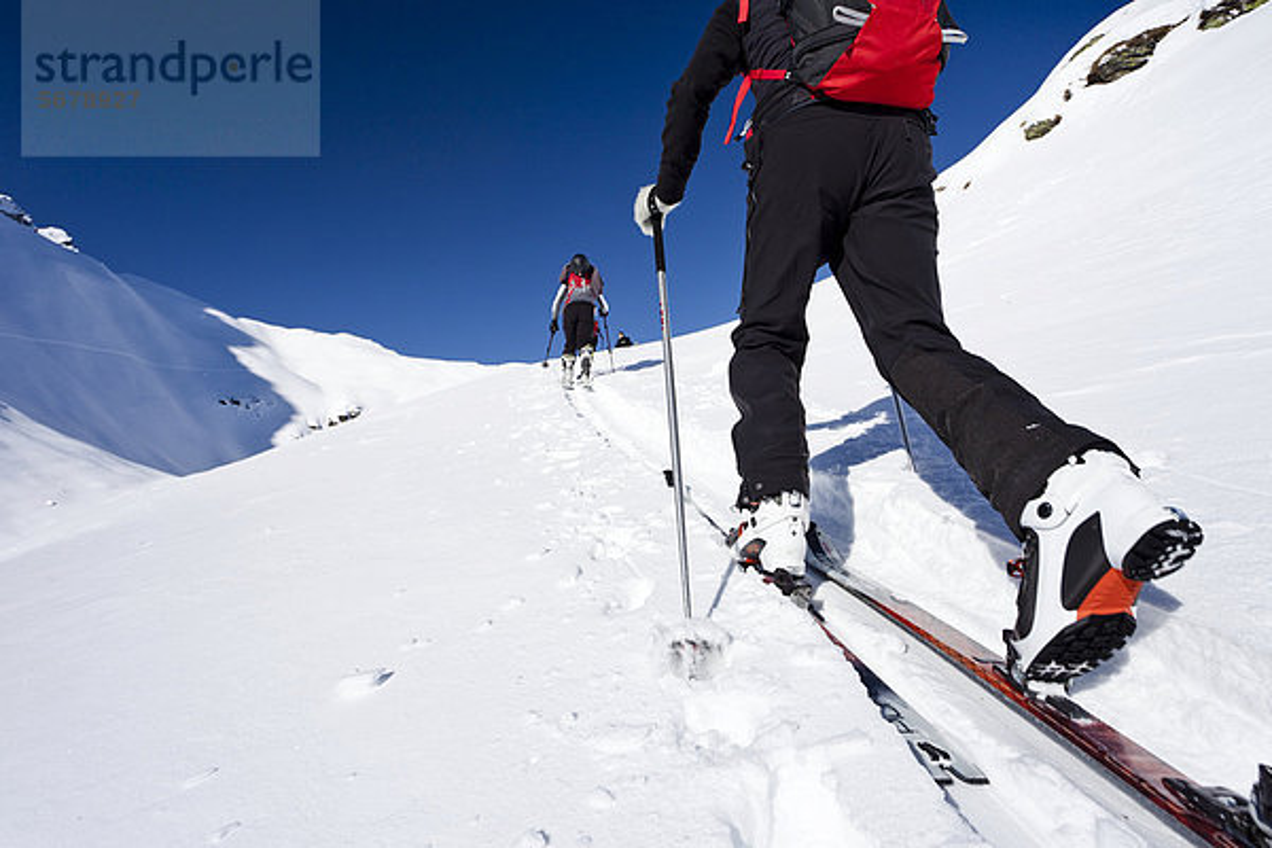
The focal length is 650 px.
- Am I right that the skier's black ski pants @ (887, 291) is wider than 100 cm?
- no
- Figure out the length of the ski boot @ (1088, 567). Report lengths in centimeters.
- 33.2 cm
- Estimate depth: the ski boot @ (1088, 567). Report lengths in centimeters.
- 89.3 cm
